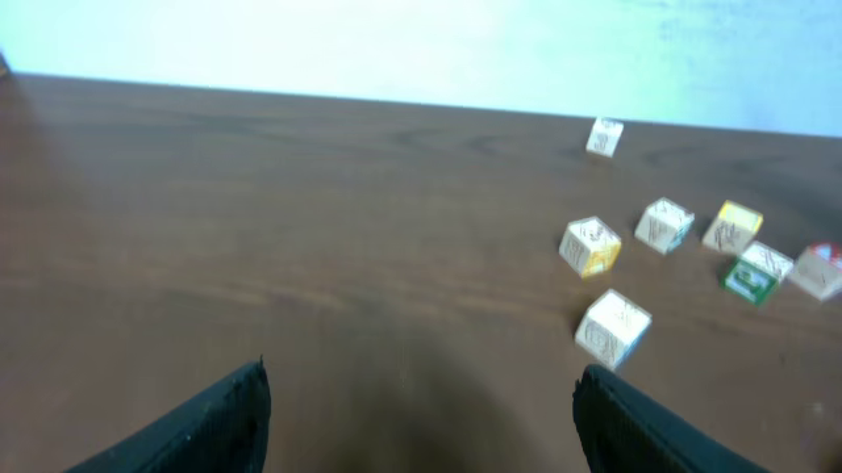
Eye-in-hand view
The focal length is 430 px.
[request] How far does the hand have to reach forward to get level with the green-edged block near (x=746, y=281) (millimeters)?
[reply] 201
[request] Is the green-edged block near (x=746, y=281) leftwards compared to the claw? Yes or no?
[reply] no
